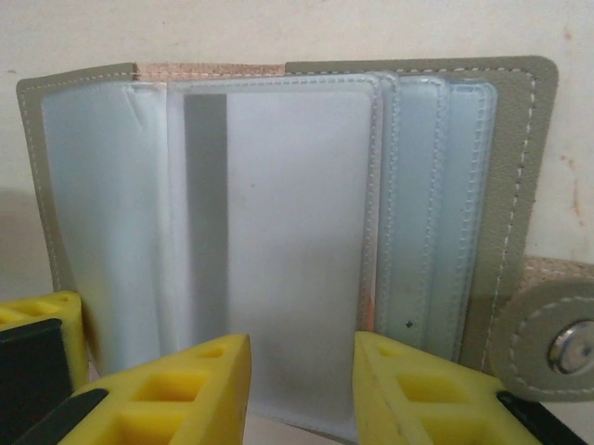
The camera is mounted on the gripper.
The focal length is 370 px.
> From the hand camera, give the card holder near (520, 185)'s vertical offset from the gripper centerline.
up by 4.4 cm
> What's the lateral misalignment of the snap near (571, 348) relative to the jaws?
right by 4.7 cm
> How far is the card holder near (520, 185) displaced sideways from the gripper fingers?
right by 4.7 cm
